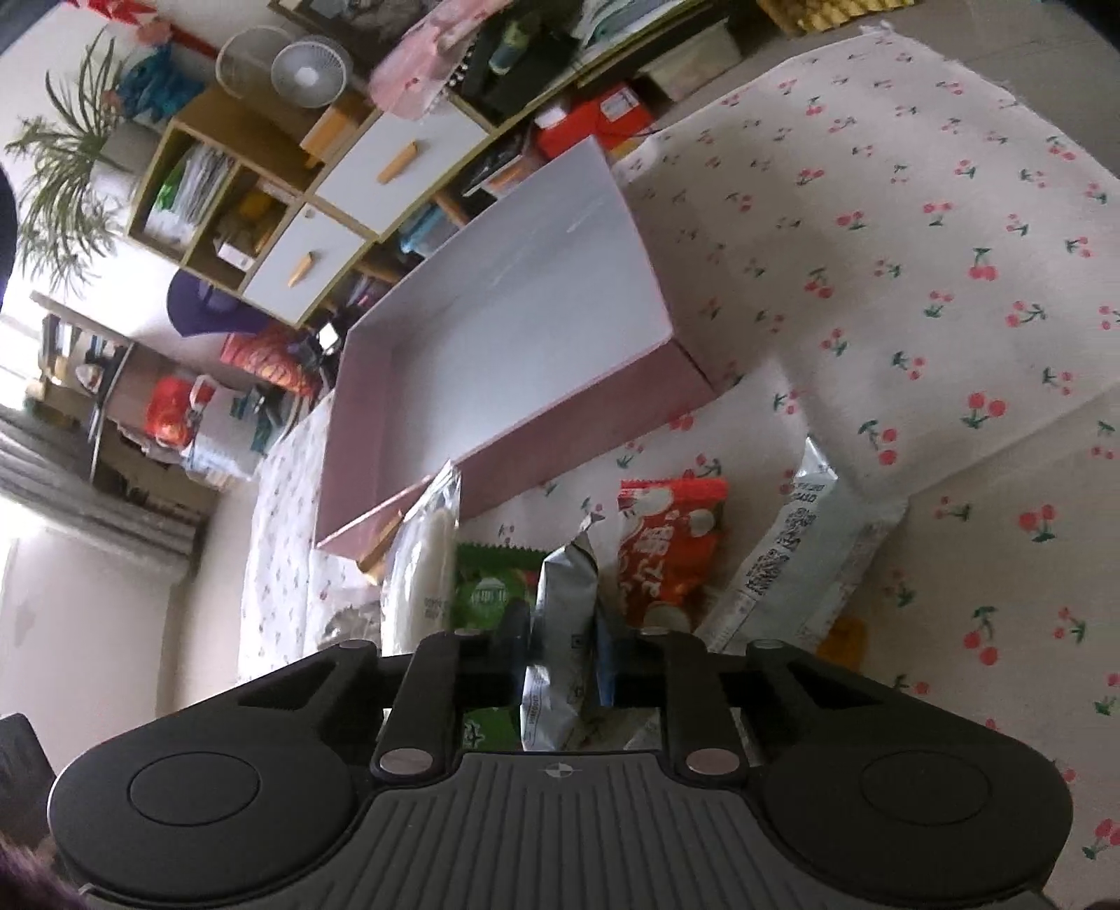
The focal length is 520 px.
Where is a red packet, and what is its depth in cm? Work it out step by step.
Location: (670, 519)
Opposite edges: (619, 554), (713, 554)
Apparent size = 713 - 619 = 94 px
Real size ~ 3.5 cm
Distance = focal length * real size / apparent size = 520 * 3.5 / 94 = 19.4 cm
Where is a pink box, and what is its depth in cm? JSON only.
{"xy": [526, 352], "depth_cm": 31.0}
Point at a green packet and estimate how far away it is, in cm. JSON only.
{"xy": [491, 576], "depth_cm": 18.4}
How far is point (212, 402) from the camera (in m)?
1.542
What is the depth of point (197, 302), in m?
1.158
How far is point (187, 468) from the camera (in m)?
1.730
